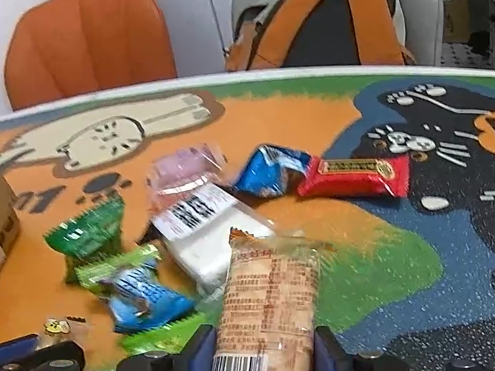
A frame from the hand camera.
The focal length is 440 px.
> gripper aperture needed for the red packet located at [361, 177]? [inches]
1.0 inches.
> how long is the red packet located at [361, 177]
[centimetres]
6.8 centimetres.
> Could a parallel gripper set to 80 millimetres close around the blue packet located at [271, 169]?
Yes.
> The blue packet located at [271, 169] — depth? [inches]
11.3 inches.
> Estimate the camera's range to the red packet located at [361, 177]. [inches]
10.7 inches.
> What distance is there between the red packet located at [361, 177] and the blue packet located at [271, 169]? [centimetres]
6.0 centimetres.
